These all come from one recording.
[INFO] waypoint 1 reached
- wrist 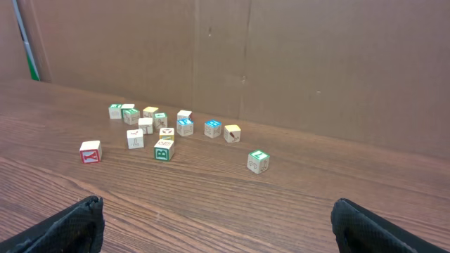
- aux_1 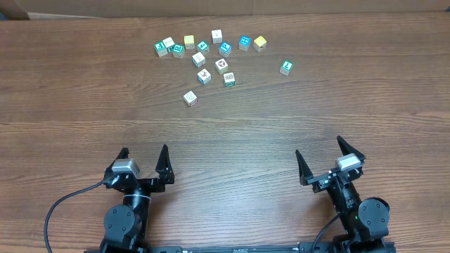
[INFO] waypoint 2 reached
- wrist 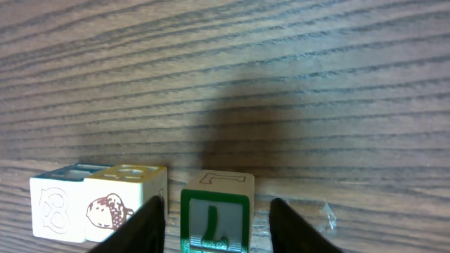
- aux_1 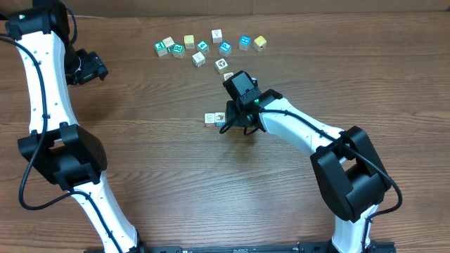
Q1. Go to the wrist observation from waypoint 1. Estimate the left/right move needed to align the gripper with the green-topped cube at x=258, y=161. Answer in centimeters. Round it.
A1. right by 6

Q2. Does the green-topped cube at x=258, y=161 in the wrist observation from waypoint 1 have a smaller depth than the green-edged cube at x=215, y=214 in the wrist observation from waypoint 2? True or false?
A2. false

